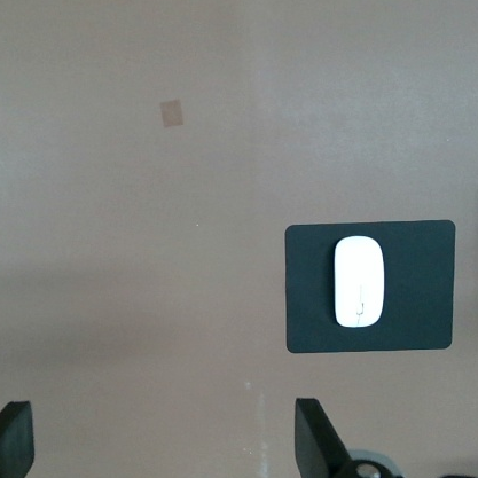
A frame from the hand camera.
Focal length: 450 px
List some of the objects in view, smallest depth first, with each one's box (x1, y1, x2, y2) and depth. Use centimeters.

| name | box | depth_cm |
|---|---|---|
| brown square sticker | [160, 100, 183, 127] | 52.7 |
| white computer mouse | [334, 236, 384, 328] | 53.5 |
| black mouse pad | [285, 220, 455, 353] | 55.0 |

